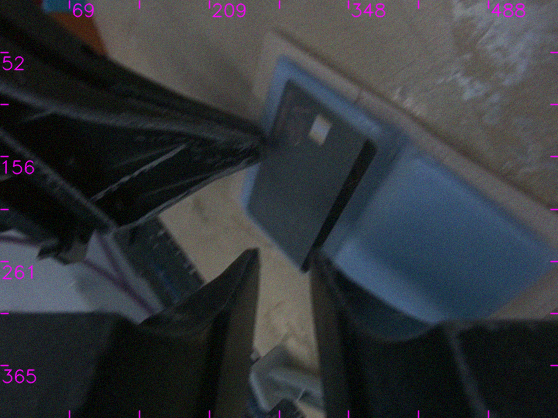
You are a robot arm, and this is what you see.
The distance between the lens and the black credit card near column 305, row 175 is 0.162 metres.
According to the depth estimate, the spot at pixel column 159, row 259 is 0.359 metres from the camera.
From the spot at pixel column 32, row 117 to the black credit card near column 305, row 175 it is 0.109 metres.
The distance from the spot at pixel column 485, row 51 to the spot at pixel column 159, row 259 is 0.334 metres.
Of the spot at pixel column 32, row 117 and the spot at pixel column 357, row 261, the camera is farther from the spot at pixel column 357, row 261.
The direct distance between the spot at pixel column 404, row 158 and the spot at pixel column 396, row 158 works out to 0.003 metres.
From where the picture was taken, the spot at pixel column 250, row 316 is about 0.112 metres away.
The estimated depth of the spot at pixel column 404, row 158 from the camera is 0.131 metres.
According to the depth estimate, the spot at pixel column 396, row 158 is 0.132 metres from the camera.
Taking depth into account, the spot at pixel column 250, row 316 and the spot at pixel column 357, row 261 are 0.068 metres apart.
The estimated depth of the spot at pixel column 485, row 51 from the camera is 0.106 metres.
